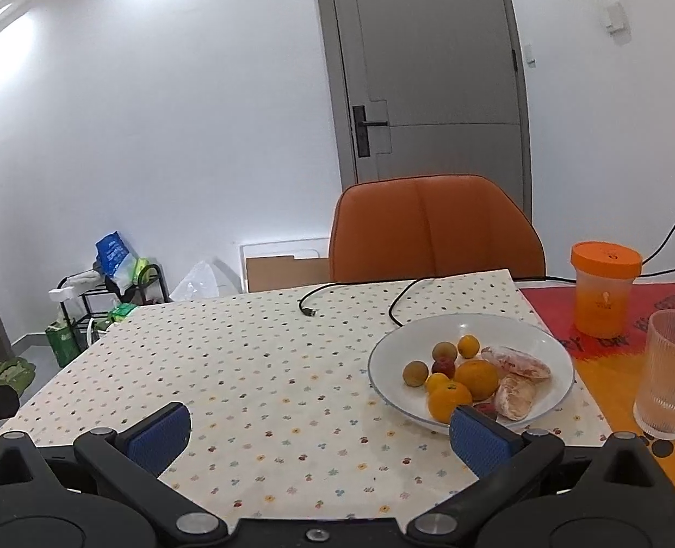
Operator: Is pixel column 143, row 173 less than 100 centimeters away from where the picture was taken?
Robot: No
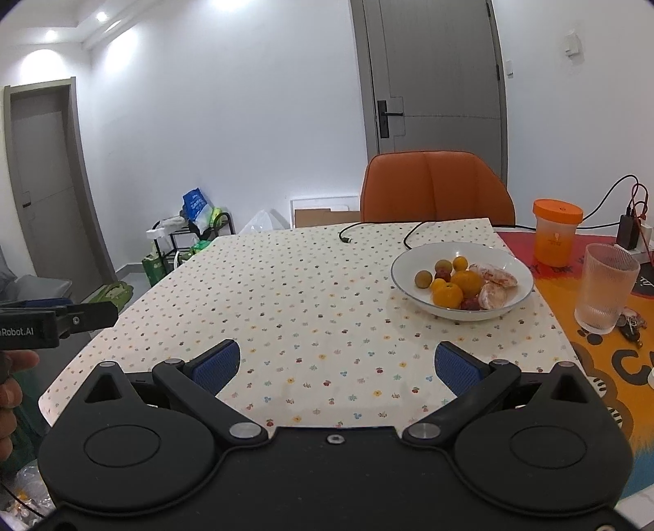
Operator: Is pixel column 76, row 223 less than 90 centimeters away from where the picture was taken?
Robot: No
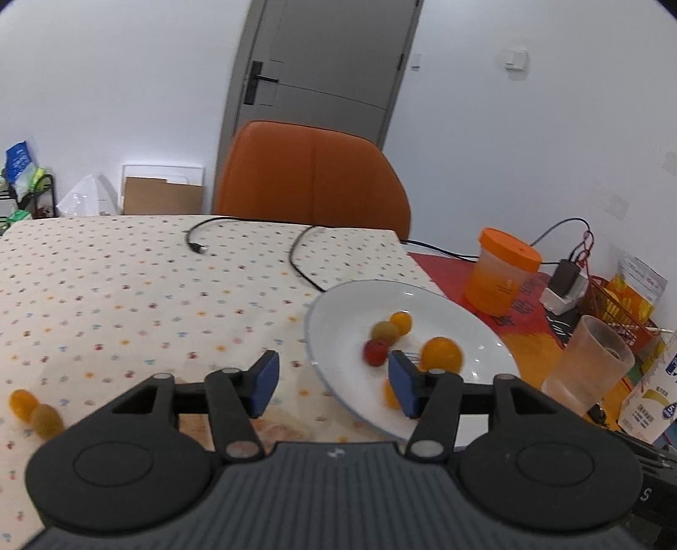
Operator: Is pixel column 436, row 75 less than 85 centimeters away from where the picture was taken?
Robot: No
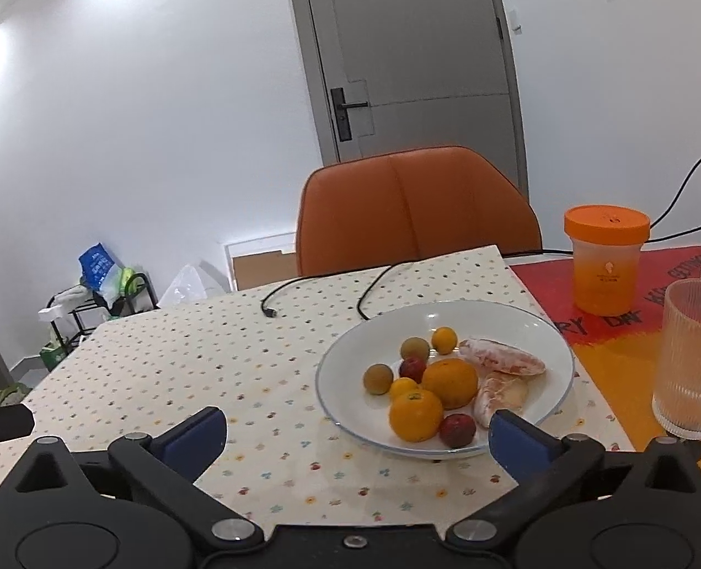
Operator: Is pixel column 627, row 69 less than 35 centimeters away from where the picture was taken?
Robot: No
